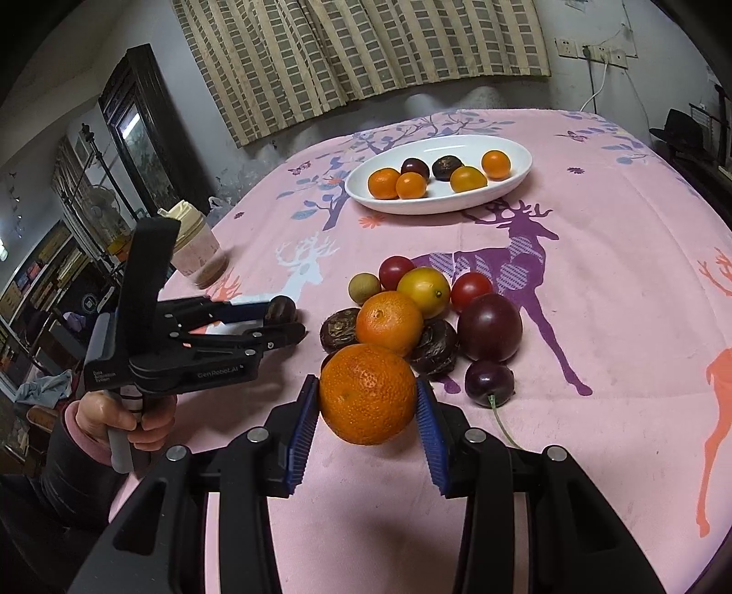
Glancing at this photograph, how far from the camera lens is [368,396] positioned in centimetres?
10.3

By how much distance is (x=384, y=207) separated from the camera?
11.24 inches

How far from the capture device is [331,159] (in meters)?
0.568

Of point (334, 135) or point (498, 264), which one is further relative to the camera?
point (334, 135)

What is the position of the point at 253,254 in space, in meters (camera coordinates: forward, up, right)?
(0.375, 0.081, -0.163)

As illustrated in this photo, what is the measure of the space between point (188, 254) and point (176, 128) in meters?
1.451

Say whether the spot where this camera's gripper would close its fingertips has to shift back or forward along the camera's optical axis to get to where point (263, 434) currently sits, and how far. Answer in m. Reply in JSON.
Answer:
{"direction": "back", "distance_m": 0.055}

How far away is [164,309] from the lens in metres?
0.187

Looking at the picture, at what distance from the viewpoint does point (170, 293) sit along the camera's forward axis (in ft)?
1.328

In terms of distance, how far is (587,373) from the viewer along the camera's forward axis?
0.428ft

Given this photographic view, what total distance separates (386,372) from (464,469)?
5.1 centimetres

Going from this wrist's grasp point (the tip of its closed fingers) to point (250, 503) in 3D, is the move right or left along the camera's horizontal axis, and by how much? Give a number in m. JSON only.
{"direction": "left", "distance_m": 0.027}

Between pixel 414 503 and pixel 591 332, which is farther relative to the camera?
pixel 591 332

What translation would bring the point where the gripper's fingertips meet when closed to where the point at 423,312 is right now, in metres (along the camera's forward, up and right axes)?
(0.058, 0.035, 0.036)

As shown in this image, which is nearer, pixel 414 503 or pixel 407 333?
pixel 414 503

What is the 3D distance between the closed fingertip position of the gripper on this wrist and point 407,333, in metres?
0.047

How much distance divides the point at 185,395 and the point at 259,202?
435 millimetres

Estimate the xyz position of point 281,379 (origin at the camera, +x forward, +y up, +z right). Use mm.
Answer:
(211, -54, -69)

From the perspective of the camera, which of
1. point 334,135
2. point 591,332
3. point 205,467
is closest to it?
point 205,467

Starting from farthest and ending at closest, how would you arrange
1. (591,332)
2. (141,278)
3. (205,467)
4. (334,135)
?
(334,135)
(591,332)
(141,278)
(205,467)

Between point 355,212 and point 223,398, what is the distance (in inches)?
10.68

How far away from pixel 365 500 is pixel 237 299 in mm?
265

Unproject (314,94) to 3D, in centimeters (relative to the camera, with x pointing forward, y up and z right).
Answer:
(83.2, 83.1, -20.5)

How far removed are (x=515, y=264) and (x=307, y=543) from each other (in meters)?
0.248

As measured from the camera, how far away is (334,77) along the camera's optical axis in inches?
29.57

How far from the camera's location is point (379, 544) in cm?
10.9

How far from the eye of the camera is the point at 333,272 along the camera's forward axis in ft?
0.925
